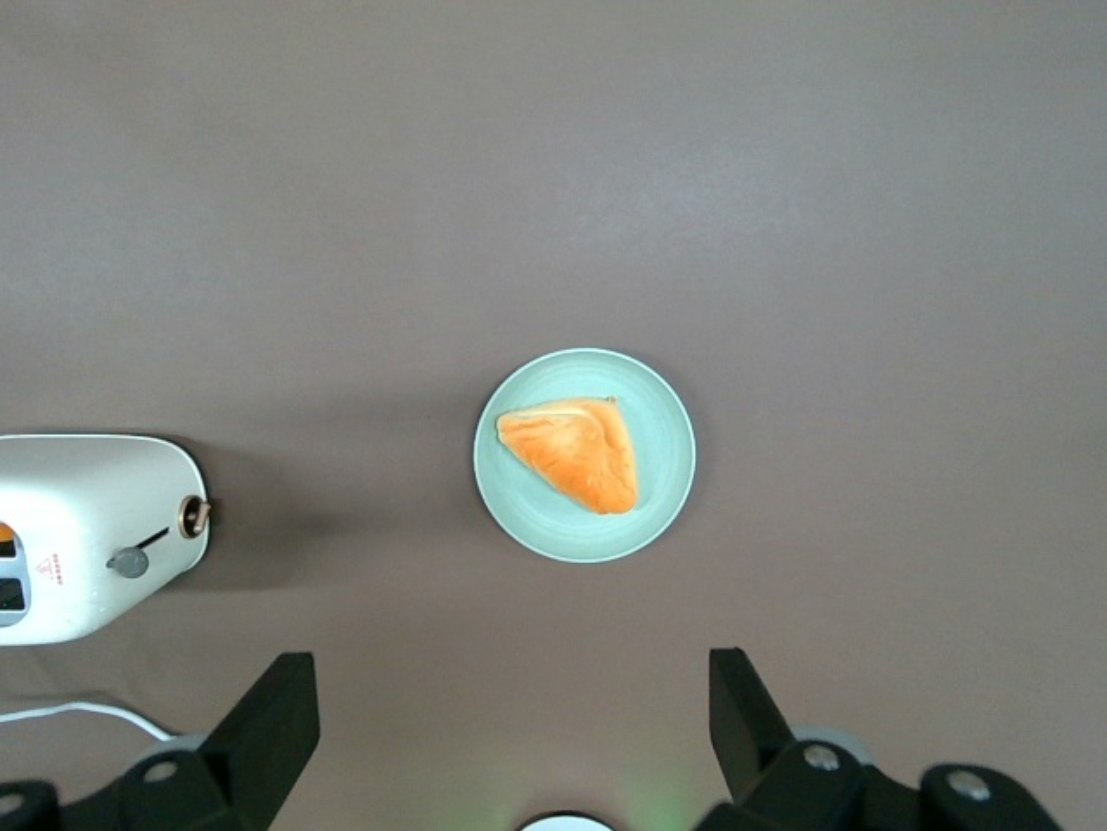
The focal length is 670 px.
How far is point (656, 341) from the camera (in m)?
0.61
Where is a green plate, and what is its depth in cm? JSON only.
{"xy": [666, 502], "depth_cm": 62.1}
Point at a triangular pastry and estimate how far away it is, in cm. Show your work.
Position in the image: (571, 454)
Endpoints: (555, 400), (582, 506)
Apparent size = sqrt((582 - 555)^2 + (506 - 400)^2) = 109 px
Real size ≈ 9.8 cm
Depth = focal length * real size / apparent size = 670 * 9.8 / 109 = 60.2 cm
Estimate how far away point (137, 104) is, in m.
0.57
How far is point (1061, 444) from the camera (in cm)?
61.9
